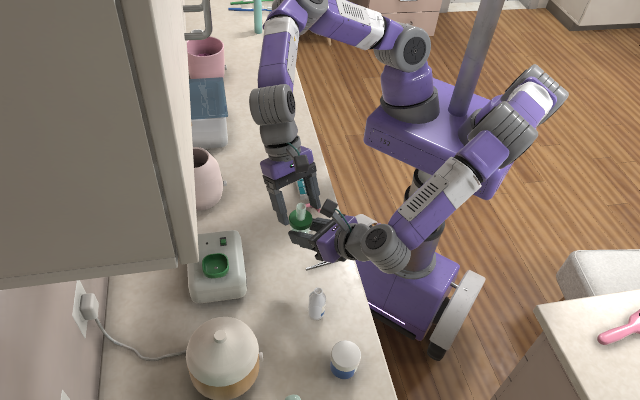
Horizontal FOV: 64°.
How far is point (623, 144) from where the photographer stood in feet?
9.731

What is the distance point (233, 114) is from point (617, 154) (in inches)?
93.23

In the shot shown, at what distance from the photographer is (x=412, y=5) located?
3319 mm

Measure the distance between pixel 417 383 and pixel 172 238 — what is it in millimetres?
1653

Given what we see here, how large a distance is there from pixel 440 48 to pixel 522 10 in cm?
100.4

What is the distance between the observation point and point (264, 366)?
3.330 ft

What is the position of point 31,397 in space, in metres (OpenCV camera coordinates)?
(-0.375, 0.257, 0.666)

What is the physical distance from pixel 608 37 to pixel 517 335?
2.849 m

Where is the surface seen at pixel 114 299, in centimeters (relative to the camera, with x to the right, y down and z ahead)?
(-44.0, 21.3, 109.6)

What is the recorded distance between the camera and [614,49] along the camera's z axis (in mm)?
3720

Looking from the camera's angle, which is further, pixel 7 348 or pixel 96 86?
pixel 7 348

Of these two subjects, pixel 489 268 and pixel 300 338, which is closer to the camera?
pixel 300 338

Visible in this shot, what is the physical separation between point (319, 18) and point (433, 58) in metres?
2.543

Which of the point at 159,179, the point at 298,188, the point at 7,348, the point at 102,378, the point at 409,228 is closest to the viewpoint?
the point at 159,179

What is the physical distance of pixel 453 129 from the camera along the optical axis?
4.411ft

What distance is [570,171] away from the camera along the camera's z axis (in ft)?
9.104

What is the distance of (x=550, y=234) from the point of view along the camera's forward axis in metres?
2.454

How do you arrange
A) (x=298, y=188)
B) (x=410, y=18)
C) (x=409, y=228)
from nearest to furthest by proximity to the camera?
1. (x=409, y=228)
2. (x=298, y=188)
3. (x=410, y=18)

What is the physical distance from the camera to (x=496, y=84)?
10.855 ft

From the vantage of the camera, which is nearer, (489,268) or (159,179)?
(159,179)

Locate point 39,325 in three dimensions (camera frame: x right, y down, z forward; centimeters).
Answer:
(-39.4, 17.6, 71.8)

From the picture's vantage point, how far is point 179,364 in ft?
3.303

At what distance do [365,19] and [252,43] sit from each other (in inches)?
29.78
